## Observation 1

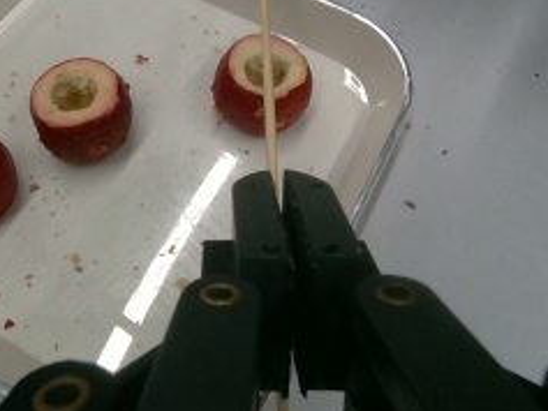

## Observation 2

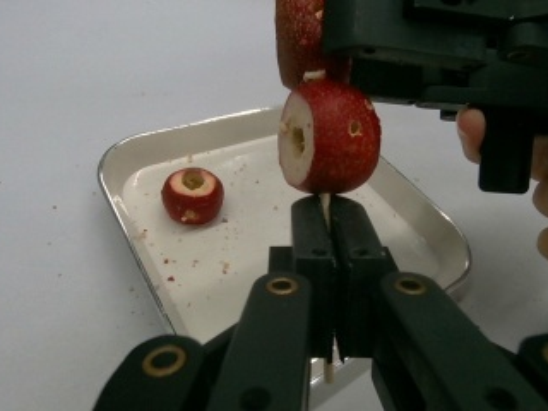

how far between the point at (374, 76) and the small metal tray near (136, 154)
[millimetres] 133 millimeters.
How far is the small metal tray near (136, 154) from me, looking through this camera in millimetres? 200 millimeters.
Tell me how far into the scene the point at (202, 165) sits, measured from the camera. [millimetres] 215 millimeters.
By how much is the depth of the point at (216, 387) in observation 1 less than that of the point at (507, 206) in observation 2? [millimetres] 191 millimeters.
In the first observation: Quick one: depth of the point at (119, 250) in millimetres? 144 millimeters.
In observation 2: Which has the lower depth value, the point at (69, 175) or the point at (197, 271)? The point at (197, 271).
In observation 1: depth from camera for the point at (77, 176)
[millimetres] 151 millimeters.
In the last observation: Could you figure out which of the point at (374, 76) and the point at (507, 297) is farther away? The point at (507, 297).
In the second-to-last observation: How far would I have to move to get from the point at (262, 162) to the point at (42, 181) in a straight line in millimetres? 69 millimeters.
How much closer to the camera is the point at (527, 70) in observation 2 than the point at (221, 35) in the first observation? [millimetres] 54 millimeters.
